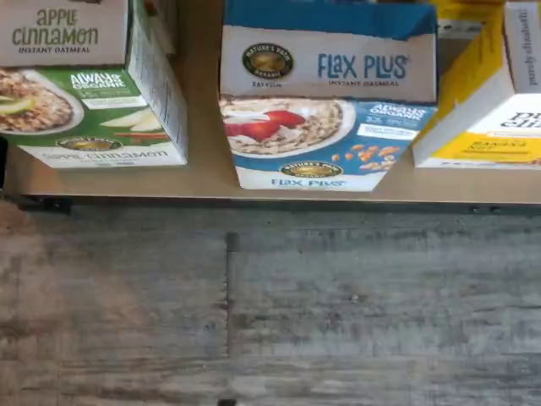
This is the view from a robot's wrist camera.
nearer item, the box at <329, 102> vs pixel <513, 367>: The box at <329, 102>
pixel <189, 198> depth from viewpoint: 491 mm
pixel <81, 57> depth from viewpoint: 290 mm
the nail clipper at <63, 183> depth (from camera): Can't see any nail clipper
direct distance the grey wood floor at <271, 314>–pixel <128, 211>: 193 mm
